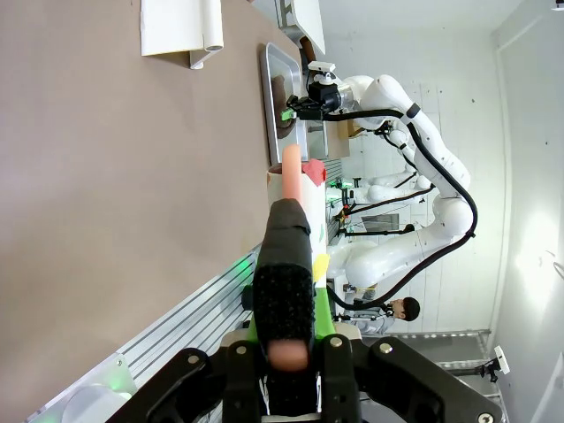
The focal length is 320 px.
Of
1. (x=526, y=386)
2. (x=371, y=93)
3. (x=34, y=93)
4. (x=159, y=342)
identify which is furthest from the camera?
(x=526, y=386)

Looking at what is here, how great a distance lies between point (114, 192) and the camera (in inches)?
13.12

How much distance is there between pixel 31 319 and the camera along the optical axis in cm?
21.6

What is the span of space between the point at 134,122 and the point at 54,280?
0.213m

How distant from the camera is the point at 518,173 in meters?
2.952

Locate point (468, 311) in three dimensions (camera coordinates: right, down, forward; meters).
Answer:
(2.563, 1.349, 3.704)

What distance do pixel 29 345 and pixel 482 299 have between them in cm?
460.2

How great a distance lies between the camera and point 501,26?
2.673 metres

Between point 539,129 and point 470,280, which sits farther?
point 470,280

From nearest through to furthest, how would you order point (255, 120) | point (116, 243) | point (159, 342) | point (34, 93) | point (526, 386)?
point (34, 93), point (116, 243), point (159, 342), point (255, 120), point (526, 386)

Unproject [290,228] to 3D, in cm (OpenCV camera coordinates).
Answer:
(0.3, 0.6, 11.4)

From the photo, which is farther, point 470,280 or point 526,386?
point 470,280

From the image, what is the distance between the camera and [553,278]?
7.136ft

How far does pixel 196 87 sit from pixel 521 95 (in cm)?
366.3

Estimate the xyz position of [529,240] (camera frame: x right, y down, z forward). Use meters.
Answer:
(2.679, 0.275, 2.728)

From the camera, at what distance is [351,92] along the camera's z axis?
846mm

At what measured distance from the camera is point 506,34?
260.6 centimetres

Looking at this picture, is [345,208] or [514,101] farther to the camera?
[514,101]

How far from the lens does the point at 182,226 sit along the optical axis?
1.505 feet

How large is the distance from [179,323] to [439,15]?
395.8 centimetres

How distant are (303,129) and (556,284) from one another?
2819mm

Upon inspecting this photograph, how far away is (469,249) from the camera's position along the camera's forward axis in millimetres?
3597

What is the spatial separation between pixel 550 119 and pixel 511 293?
213.6 centimetres
